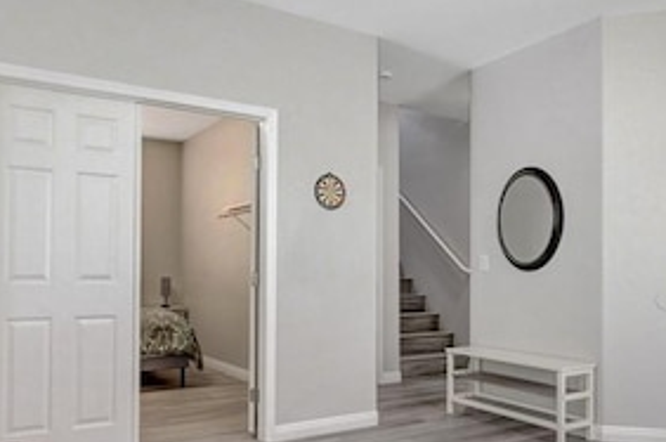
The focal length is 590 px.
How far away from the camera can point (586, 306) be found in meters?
3.99

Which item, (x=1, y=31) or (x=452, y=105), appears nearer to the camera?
(x=1, y=31)

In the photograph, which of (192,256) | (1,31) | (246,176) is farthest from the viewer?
(192,256)

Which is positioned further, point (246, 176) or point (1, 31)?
point (246, 176)

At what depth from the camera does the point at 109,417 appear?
3.47 metres

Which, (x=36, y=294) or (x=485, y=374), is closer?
(x=36, y=294)

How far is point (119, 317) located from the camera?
3524mm

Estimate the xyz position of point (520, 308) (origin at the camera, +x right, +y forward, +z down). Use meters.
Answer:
(1.47, 4.51, 0.69)

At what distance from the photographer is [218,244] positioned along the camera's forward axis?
22.0 ft

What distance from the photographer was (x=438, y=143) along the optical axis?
7.37 m

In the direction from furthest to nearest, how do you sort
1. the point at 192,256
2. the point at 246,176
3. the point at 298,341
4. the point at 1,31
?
1. the point at 192,256
2. the point at 246,176
3. the point at 298,341
4. the point at 1,31

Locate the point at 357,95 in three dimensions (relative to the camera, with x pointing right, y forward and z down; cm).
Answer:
(19, 432, -87)

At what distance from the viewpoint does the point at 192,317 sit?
714 cm

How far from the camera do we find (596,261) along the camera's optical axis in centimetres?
394

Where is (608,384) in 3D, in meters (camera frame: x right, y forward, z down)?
(1.84, 3.81, 1.10)

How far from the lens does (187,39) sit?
368 cm

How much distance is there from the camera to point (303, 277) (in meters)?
4.00

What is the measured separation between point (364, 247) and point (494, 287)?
1.25 metres

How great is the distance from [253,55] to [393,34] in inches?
43.6

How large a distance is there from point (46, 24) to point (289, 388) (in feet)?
8.29

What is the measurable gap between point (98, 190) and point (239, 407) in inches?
85.7

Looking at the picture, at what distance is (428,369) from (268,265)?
3.10 metres

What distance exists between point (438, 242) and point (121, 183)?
421 cm
